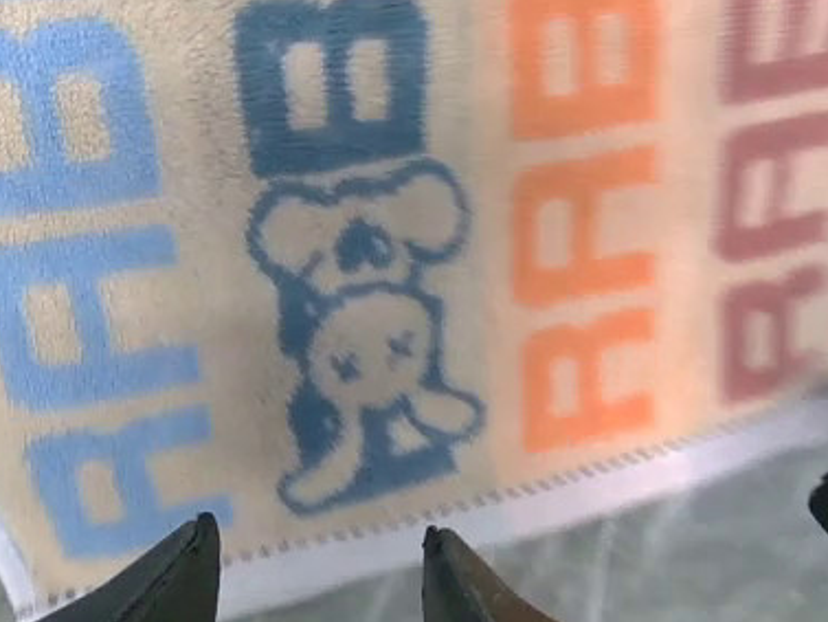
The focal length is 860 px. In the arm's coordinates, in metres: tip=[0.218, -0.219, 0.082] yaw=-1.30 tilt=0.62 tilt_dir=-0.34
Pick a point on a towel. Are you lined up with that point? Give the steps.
Towel: at (328, 227)
Where the gripper would land if it went straight down: (220, 410)
Gap right in the image ≈ 0.026 m
Gap up in the image ≈ 0.044 m
Image right, in the arm's axes = (cos(yaw), sin(yaw)) = (cos(-1.30), sin(-1.30)) = (0.267, -0.964)
Image up, in the arm's axes = (-sin(yaw), cos(yaw)) = (0.964, 0.267)
Move = gap right × image right + gap up × image up = 0.026 × (0.267, -0.964) + 0.044 × (0.964, 0.267) = (0.049, -0.013) m
Target = tip + move = (0.218, -0.219) + (0.049, -0.013) = (0.267, -0.232) m
Distance to move = √(0.049² + (-0.013)²) = 0.051 m
Lined up (within 0.02 m)? 0.051 ≥ 0.02, so no
